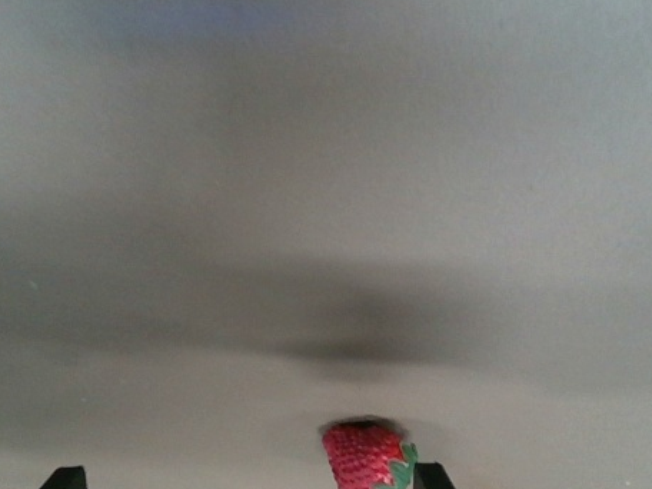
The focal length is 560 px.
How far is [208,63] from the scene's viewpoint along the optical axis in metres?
0.155

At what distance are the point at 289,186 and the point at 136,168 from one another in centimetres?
4.9

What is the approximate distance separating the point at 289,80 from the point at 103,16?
0.054 m

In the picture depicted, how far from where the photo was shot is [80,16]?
5.91 inches

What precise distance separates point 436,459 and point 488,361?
0.186 feet

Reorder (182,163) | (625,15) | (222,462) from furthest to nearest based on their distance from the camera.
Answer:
(222,462)
(182,163)
(625,15)

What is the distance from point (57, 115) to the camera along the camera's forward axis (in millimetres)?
164

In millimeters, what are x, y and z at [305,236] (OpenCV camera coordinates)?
(-7, -2, 180)

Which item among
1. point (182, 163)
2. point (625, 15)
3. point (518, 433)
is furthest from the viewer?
point (518, 433)

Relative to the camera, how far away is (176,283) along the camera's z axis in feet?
0.632

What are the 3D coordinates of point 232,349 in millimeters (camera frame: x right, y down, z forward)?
(-36, 40, 206)

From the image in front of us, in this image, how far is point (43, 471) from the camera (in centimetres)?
25.4

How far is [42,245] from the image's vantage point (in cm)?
18.8

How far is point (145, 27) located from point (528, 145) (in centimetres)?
11.1

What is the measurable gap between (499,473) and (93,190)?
19.4 centimetres

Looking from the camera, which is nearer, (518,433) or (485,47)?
(485,47)

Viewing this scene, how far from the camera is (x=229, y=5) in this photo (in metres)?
0.147

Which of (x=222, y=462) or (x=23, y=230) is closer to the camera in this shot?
(x=23, y=230)

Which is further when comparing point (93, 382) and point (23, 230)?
point (93, 382)

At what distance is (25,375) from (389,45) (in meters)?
0.193

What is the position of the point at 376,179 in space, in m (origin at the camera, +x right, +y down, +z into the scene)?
(0.015, -0.019, 0.169)

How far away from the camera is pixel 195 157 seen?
6.64 inches

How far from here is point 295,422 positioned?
0.733 feet
